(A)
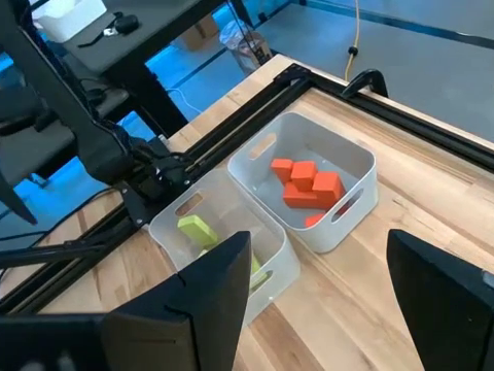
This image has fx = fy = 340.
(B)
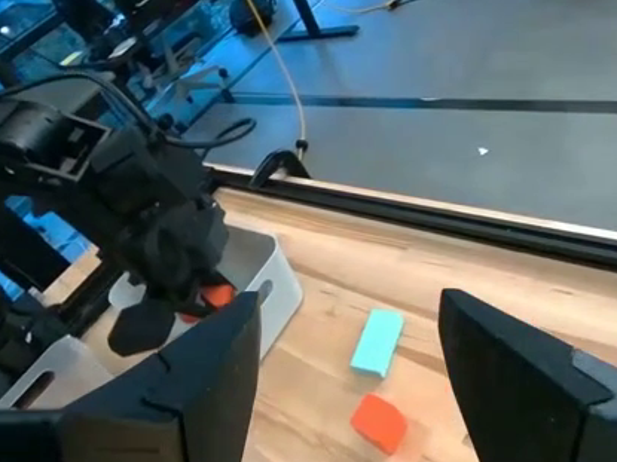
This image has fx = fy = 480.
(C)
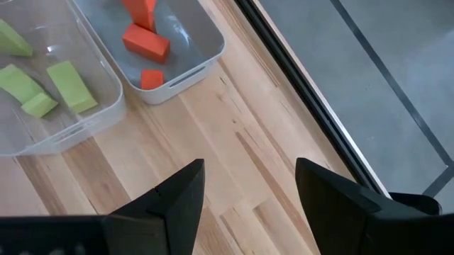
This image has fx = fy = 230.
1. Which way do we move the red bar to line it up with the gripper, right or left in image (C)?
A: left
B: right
B
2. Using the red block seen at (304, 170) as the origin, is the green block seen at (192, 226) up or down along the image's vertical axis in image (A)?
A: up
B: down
B
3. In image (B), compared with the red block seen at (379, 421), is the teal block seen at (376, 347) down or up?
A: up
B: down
A
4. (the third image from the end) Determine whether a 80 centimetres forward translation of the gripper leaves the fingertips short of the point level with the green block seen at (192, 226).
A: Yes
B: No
B
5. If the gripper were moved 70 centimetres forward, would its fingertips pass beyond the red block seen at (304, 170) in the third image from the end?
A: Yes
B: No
A
